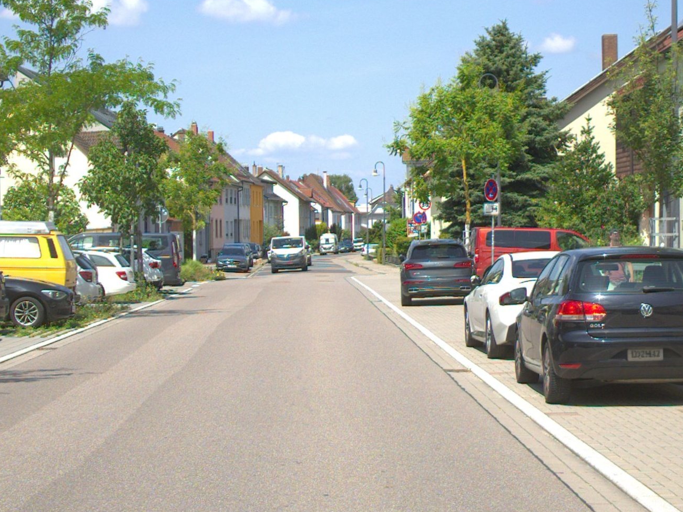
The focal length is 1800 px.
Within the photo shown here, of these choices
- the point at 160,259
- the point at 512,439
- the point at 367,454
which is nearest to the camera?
the point at 367,454

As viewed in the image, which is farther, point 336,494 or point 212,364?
point 212,364

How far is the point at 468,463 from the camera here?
12567 millimetres

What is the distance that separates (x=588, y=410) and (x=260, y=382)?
4.63 metres

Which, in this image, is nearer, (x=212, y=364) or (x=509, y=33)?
(x=212, y=364)

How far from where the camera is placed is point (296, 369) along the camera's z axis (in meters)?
21.9

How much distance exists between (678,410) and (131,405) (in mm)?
5146

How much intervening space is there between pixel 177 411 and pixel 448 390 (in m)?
3.56

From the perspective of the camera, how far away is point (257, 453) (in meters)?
13.2

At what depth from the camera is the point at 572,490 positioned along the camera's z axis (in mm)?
11312

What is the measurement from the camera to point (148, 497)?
35.4 ft

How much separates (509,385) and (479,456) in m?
6.27

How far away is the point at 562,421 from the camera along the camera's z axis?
50.6 ft

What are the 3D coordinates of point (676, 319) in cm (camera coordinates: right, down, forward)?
(306, 58, 1644)

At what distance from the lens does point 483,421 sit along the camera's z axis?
15628 mm

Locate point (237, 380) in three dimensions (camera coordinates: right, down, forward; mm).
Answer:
(-1156, 1377, 20102)

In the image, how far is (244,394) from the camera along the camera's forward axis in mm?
18336

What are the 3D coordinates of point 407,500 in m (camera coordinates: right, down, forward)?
(0.40, 1.47, 10.88)

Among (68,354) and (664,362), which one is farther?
(68,354)

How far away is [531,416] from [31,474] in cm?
568

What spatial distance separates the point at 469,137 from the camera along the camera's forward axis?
48124 millimetres

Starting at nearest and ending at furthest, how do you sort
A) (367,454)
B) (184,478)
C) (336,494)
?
(336,494) → (184,478) → (367,454)

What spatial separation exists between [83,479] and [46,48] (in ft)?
93.9
